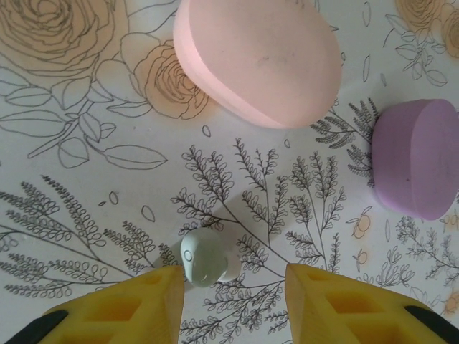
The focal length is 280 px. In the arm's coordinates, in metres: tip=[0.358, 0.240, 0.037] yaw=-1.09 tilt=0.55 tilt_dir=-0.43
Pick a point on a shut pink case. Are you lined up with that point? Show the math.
Shut pink case: at (259, 57)
Where the gripper would land: (222, 265)
Error right in the picture ≈ 0.006 m
Error up in the picture ≈ 0.069 m
Picture right, in the arm's axes = (cos(yaw), sin(yaw)) = (cos(-1.09), sin(-1.09)) = (0.462, -0.887)
Picture up, in the arm's axes = (-sin(yaw), cos(yaw)) = (0.887, 0.462)
Move = error right * picture right + error up * picture up = 0.006 * (0.462, -0.887) + 0.069 * (0.887, 0.462) = (0.064, 0.027) m
New position = tip + move = (0.358, 0.240) + (0.064, 0.027) = (0.422, 0.267) m
Distance to move = sqrt(0.064^2 + 0.027^2) = 0.069 m
Lined up (within 0.02 m)? 0.069 >= 0.02, so no
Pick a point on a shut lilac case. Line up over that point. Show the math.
Shut lilac case: at (416, 157)
Where the gripper would land: (222, 265)
Error right in the picture ≈ 0.088 m
Error up in the picture ≈ 0.037 m
Picture right, in the arm's axes = (cos(yaw), sin(yaw)) = (cos(-1.09), sin(-1.09)) = (0.462, -0.887)
Picture up, in the arm's axes = (-sin(yaw), cos(yaw)) = (0.887, 0.462)
Move = error right * picture right + error up * picture up = 0.088 * (0.462, -0.887) + 0.037 * (0.887, 0.462) = (0.073, -0.061) m
New position = tip + move = (0.358, 0.240) + (0.073, -0.061) = (0.431, 0.179) m
Distance to move = sqrt(0.073^2 + (-0.061)^2) = 0.095 m
Lined up already (within 0.02 m)? 0.095 >= 0.02, so no
